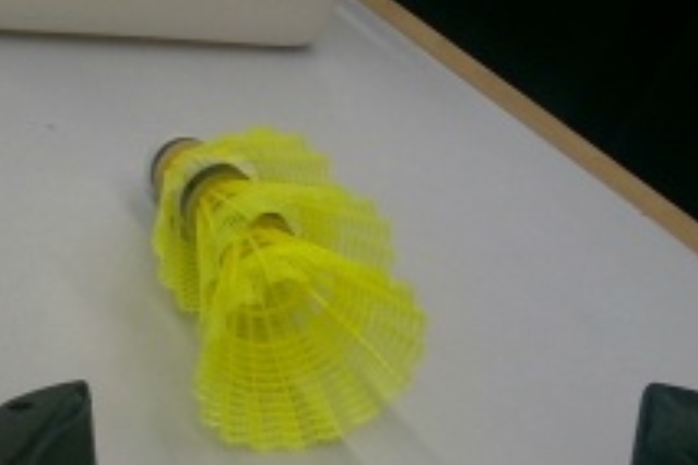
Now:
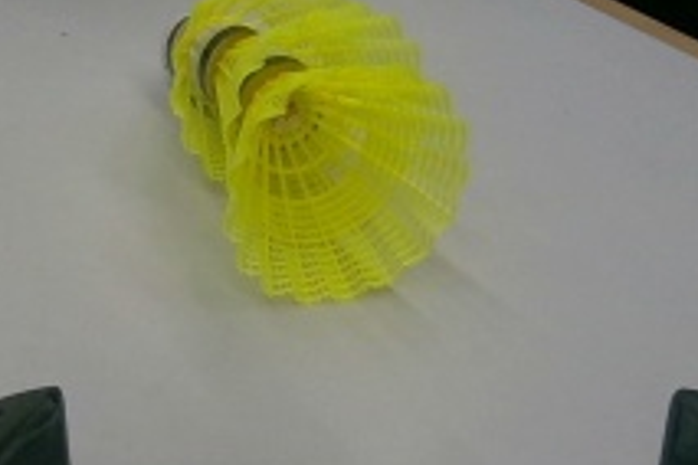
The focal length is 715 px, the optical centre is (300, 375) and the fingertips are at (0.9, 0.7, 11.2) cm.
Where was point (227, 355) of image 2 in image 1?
out of view
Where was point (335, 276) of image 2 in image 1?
[290, 424]
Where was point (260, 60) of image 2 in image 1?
[246, 211]
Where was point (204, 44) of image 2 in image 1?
[191, 175]
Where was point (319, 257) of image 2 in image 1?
[277, 402]
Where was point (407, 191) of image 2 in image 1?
[365, 353]
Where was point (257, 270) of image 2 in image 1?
[217, 420]
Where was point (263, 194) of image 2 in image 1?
[232, 345]
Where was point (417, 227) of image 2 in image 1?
[370, 388]
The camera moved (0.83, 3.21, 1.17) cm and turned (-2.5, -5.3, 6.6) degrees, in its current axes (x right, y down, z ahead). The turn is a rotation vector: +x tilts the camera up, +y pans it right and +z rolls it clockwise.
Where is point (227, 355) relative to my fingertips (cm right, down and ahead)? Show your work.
In image 1: out of view, so can't triangulate
Estimated depth ≈ 17.6 cm
Right of the camera = (x - centre x) × depth / focal length = (227 - 300) × 17.6 / 715 = -1.8 cm
Down from the camera = (y - centre y) × depth / focal length = (355 - 375) × 17.6 / 715 = -0.5 cm
From the fingertips = (right, down, depth) - fingertips = (-1.8, -0.5, 17.6) - (0.9, 0.7, 11.2) = (-2.7, -1.2, 6.4) cm
Between the fingers? no
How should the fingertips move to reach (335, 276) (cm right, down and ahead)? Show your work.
In image 1: (290, 424)
Lens distortion: small
Corrected for the turn = (290, 424) rotated by (2.5, 5.3, -6.6) degrees = (360, 390)
Shift in y = 390 - 276 = 114 px
Pixels from centre = 390 - 375 = 15 px
Depth = (focal length × move down - pixels from centre × move ahead) / shift = (715 × 3.21 - 15 × 1.17) / 114 = (2295.15 - 17.55) / 114 = 2277.6 / 114 = 20.0 cm
Right of the camera = (x - centre x) × depth / focal length = (335 - 300) × 20.0 / 715 = 1.0 cm
Down from the camera = (y - centre y) × depth / focal length = (276 - 375) × 20.0 / 715 = -2.8 cm
From the fingertips = (right, down, depth) - fingertips = (1.0, -2.8, 20.0) - (0.9, 0.7, 11.2) = (0.1, -3.5, 8.8) cm
Between the fingers? no
